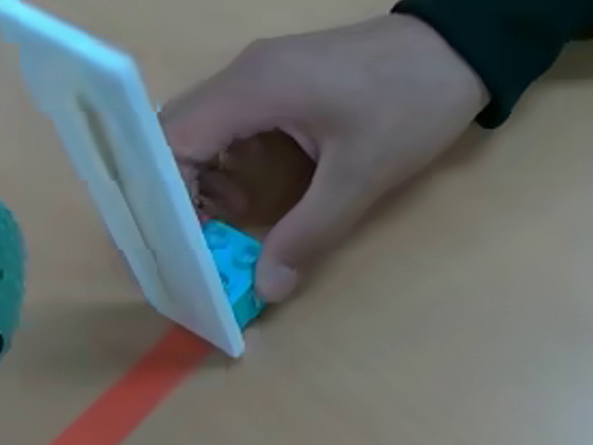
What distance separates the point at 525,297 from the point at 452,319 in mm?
30

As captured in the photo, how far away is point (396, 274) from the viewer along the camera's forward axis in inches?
13.44

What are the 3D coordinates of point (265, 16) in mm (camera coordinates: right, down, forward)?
(-15, -104, 430)

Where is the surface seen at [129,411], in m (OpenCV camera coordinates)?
(-0.061, 0.071, 0.333)

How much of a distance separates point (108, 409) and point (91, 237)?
0.08 metres

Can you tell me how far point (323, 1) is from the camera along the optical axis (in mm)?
429

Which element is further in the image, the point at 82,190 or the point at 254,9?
the point at 254,9

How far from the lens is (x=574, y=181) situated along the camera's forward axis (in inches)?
13.68

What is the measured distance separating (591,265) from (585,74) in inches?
3.99

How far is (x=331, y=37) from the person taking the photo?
32.6 cm

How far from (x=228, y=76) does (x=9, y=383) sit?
14.7 cm

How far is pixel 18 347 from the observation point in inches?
14.02

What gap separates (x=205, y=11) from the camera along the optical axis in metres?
0.44

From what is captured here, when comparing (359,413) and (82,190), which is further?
(82,190)

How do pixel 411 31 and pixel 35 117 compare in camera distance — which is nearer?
pixel 411 31

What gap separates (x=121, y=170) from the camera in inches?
10.47

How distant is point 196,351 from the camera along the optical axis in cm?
34.0

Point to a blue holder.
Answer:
[228, 267]
